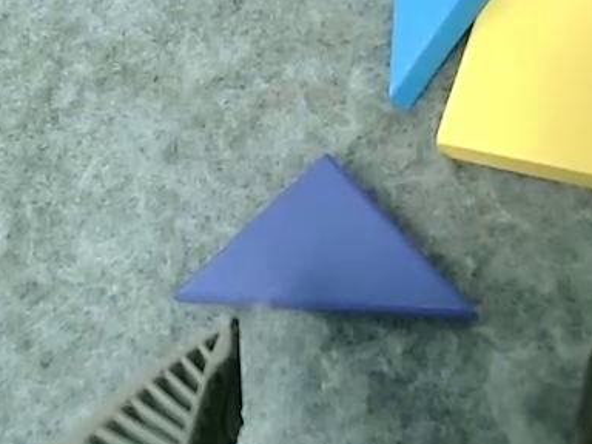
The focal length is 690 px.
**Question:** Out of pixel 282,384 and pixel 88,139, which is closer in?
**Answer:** pixel 282,384

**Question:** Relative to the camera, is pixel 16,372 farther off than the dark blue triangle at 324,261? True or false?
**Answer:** true

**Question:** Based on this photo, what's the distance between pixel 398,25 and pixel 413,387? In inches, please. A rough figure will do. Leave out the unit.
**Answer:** 3

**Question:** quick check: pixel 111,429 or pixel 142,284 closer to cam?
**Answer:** pixel 111,429

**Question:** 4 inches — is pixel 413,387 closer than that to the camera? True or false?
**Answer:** false

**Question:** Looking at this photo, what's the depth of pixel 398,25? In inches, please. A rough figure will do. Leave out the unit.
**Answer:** 6

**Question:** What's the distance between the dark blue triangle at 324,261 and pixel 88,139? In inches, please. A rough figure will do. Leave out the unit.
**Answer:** 3

